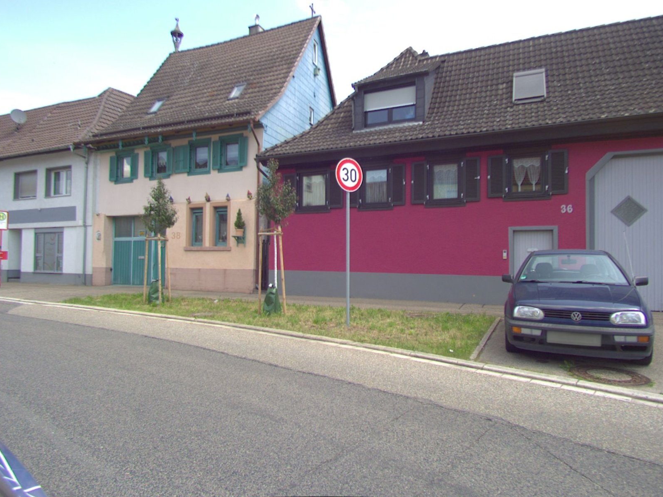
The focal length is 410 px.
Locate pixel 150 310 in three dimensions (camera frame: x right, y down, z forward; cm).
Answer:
(-446, 149, 1016)

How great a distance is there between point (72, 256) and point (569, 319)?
19.7 meters

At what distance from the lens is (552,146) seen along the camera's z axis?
10.5 metres

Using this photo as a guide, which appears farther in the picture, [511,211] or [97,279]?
[97,279]

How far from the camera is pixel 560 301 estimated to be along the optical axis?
5.05 meters

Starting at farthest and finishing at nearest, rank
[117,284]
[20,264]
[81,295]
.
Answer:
[20,264], [117,284], [81,295]

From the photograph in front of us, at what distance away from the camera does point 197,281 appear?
15265mm

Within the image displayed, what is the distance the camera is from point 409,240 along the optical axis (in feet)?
39.3

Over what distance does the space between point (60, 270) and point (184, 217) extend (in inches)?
308

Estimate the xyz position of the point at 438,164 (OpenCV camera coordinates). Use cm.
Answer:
(302, -232, 1175)

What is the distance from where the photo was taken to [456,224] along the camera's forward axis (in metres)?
11.5

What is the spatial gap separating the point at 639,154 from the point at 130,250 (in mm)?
17713

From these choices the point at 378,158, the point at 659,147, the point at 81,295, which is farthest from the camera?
the point at 81,295

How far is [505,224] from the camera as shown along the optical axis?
1093 cm

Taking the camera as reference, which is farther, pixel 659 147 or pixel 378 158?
pixel 378 158

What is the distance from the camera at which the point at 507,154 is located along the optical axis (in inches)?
431

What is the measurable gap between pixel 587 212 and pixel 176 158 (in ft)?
45.4

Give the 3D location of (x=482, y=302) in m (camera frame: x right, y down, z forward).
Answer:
(4.03, 1.41, 11.08)

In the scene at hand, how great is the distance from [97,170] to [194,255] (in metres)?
6.80

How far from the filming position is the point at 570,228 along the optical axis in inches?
405

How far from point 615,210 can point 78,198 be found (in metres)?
19.9

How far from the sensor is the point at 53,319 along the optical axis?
369 inches

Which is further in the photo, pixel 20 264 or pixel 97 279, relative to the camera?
pixel 20 264
